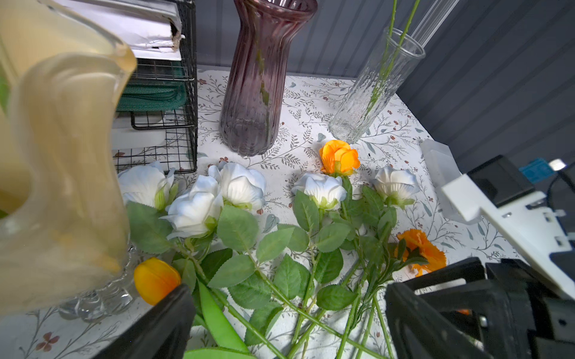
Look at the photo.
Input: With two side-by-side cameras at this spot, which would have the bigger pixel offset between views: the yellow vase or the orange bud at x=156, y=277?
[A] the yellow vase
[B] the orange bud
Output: [A] the yellow vase
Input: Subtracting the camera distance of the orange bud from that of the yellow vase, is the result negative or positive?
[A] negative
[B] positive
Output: [A] negative
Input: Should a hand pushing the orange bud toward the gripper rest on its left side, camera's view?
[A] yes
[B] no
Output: [A] yes
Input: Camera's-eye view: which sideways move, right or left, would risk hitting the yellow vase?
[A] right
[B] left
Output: [B] left
